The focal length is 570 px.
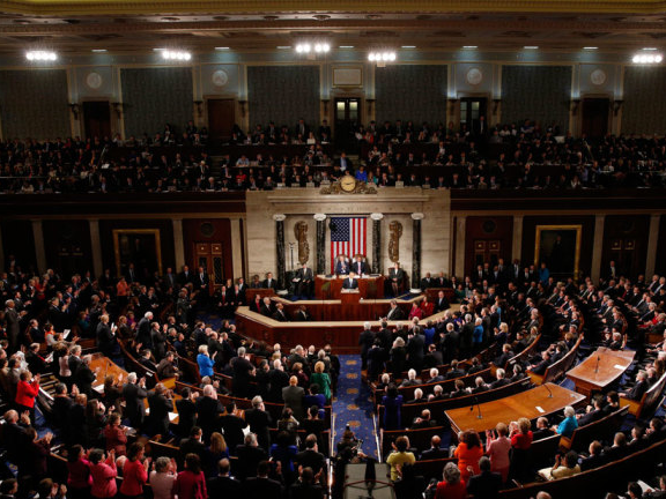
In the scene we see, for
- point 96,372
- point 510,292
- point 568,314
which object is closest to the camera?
point 96,372

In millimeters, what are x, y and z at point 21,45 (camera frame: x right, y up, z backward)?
(-10453, 6852, -19250)

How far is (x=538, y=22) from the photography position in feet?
51.1

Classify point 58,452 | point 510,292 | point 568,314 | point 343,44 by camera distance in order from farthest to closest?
point 343,44 > point 510,292 > point 568,314 > point 58,452

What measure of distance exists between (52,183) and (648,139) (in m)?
21.6

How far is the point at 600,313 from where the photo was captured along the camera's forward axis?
14.2 metres

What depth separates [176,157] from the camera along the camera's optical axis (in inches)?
788

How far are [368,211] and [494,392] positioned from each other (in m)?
9.73

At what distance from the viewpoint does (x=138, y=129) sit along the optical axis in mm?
22683

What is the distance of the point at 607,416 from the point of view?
8284mm

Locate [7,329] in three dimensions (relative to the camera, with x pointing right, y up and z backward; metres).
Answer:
(-7.07, -1.75, -12.48)

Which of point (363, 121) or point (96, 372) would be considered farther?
point (363, 121)

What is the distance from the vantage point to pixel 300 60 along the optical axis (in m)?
21.7

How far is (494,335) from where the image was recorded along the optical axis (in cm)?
1364

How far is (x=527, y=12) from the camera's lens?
46.6 ft

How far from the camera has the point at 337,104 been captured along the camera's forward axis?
22.1 m

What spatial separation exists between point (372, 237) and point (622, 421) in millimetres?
10906

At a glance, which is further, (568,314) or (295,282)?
(295,282)

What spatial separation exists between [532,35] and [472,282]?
26.9 feet

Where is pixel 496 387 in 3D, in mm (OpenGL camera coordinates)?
(2828, -2386, -9698)

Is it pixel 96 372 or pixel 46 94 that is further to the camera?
pixel 46 94

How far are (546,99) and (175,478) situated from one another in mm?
20579

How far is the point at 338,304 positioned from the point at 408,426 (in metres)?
6.88
